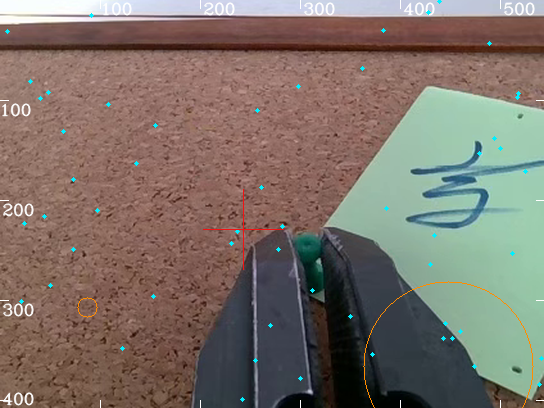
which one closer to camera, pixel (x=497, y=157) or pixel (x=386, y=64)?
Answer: Pixel (x=497, y=157), by the look of it.
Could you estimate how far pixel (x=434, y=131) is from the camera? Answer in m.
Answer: I'd estimate 0.136 meters.
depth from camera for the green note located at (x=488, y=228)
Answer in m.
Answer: Roughly 0.113 meters from the viewpoint.
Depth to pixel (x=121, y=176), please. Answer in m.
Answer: It's 0.142 meters away.
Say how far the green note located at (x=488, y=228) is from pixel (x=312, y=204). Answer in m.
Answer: 0.040 meters or so.
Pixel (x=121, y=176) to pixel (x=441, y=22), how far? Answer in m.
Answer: The distance is about 0.115 meters.
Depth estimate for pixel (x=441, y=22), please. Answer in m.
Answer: 0.170 meters.
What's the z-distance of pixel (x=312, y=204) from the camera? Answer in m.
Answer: 0.125 meters.
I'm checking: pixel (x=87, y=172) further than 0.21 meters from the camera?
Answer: No.
